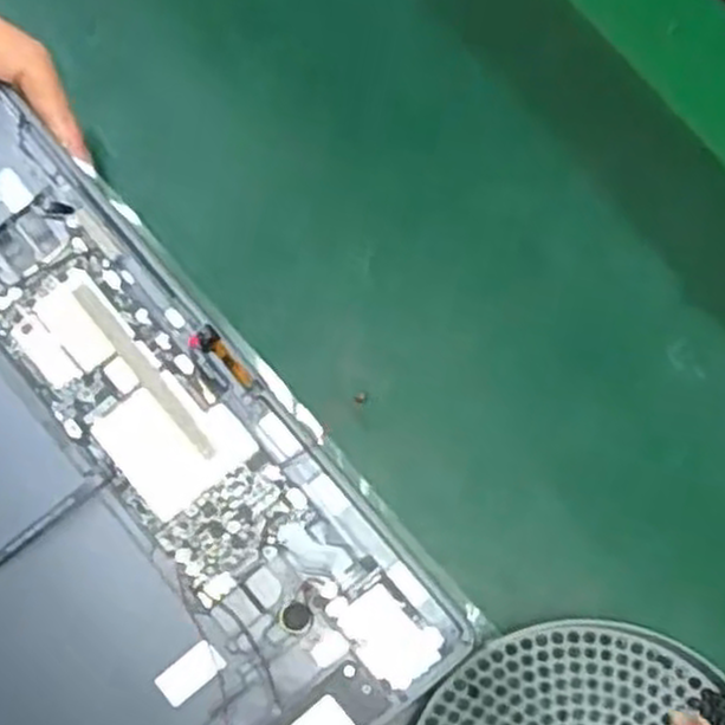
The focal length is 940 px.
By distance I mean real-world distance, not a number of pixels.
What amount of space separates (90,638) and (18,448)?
6.6 centimetres

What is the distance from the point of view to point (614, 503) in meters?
0.329

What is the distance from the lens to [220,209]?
0.354 meters

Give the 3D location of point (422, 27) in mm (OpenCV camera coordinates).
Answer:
(21, -123, 374)

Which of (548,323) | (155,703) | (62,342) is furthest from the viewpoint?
(548,323)

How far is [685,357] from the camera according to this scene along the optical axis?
13.34 inches

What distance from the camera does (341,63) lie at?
1.225 feet

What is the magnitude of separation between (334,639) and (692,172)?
0.209 m

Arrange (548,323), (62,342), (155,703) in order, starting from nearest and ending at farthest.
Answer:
(155,703) → (62,342) → (548,323)

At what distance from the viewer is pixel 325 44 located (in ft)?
1.233

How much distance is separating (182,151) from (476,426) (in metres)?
0.151

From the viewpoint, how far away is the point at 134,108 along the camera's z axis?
36.7cm

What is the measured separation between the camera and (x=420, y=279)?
1.138 feet

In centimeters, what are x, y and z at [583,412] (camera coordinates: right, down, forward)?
(7.5, 1.8, 33.6)

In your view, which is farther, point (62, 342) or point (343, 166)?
point (343, 166)

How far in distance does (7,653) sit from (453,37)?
0.271 metres

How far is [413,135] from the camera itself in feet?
1.188

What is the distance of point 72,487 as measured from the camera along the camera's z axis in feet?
0.951

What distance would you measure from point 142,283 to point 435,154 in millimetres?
120

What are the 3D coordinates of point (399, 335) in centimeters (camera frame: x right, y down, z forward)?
(1.2, -0.9, 34.1)

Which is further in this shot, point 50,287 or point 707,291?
point 707,291

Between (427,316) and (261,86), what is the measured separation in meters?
0.111

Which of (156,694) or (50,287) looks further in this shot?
(50,287)
